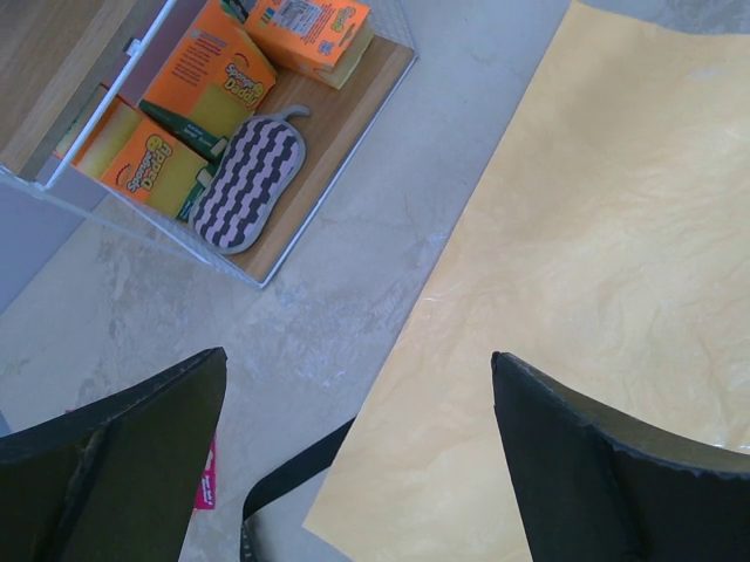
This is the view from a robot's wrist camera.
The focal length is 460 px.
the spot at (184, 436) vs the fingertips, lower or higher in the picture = Lower.
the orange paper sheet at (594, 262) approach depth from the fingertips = 19.2 cm.
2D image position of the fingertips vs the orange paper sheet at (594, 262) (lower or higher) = Lower.
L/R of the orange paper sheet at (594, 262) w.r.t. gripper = Right.
